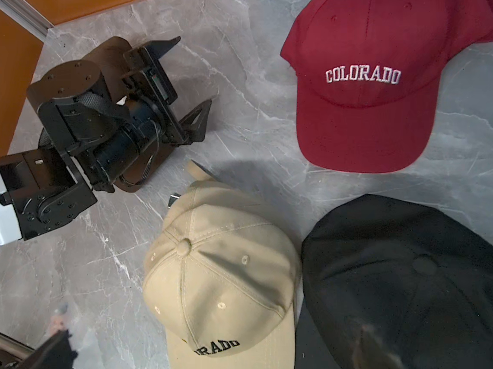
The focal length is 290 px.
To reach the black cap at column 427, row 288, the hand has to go right.
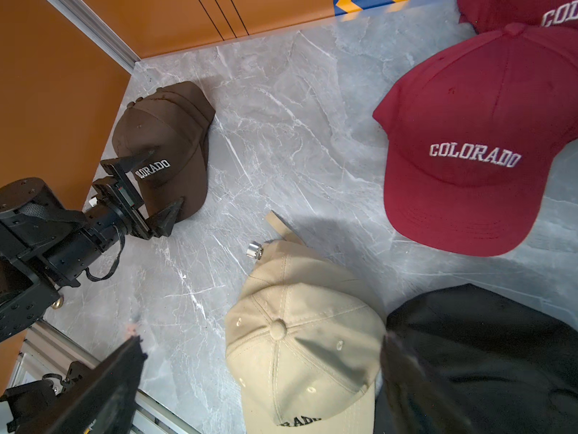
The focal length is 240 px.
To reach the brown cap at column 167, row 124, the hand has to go left.
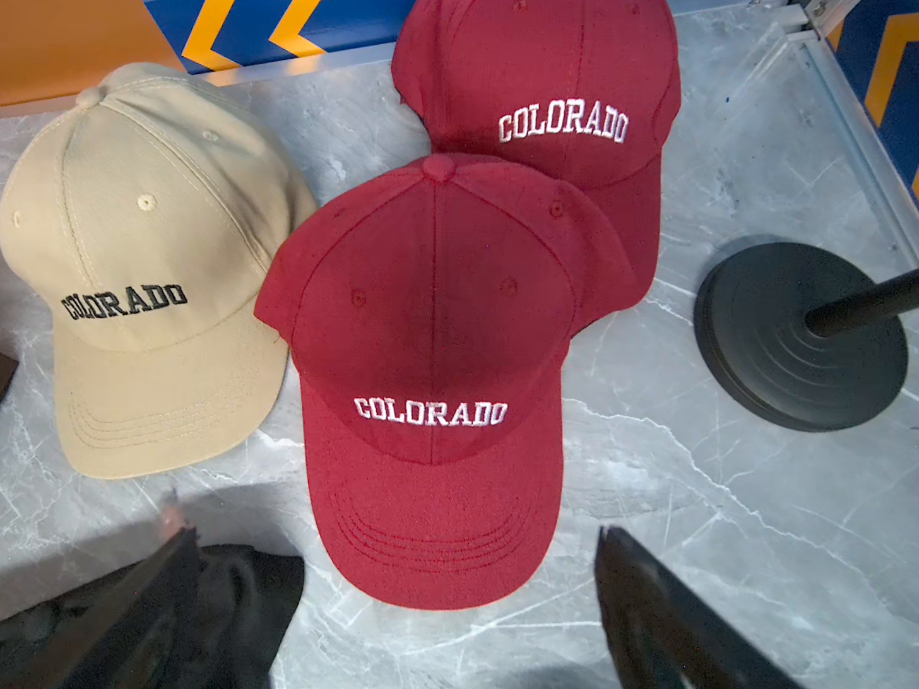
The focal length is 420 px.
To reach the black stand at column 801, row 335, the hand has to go right.
